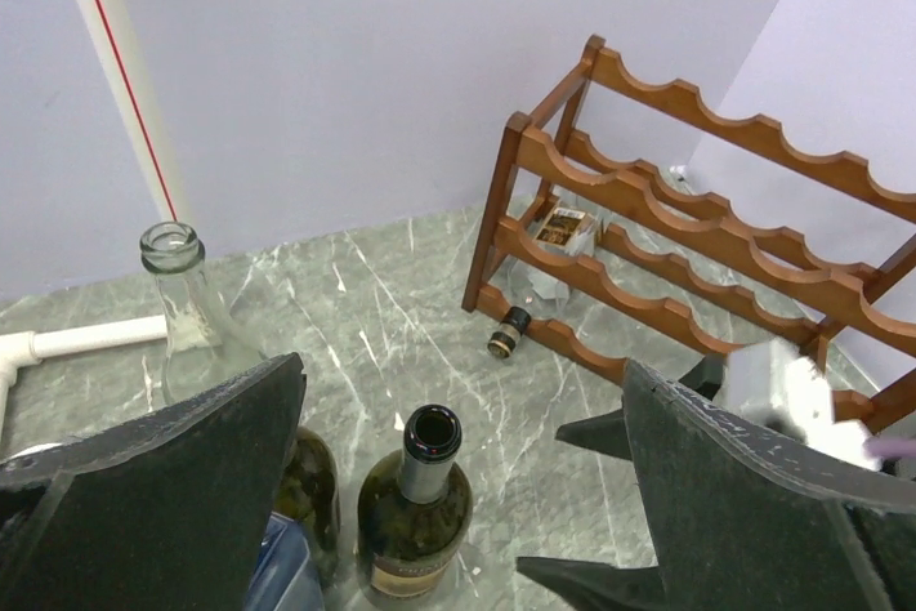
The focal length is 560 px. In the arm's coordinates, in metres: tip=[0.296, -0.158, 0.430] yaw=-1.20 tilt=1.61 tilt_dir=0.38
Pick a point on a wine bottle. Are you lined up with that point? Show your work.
Wine bottle: pixel (305, 502)
Going straight down, the gripper lands: below the picture
Error right in the picture ≈ -0.062 m
Error up in the picture ≈ 0.048 m
Picture right, in the arm's axes = (cos(yaw), sin(yaw)) = (cos(-1.20), sin(-1.20)) = (0.362, -0.932)
Picture up, in the arm's axes = (-sin(yaw), cos(yaw)) = (0.932, 0.362)
Move = error right · picture right + error up · picture up = -0.062 · (0.362, -0.932) + 0.048 · (0.932, 0.362) = (0.022, 0.075) m
Target = tip + move = (0.296, -0.158) + (0.022, 0.075) = (0.318, -0.083) m
Distance to move = √(0.022² + 0.075²) = 0.078 m
Lined up (within 0.02 m)? 0.078 ≥ 0.02, so no
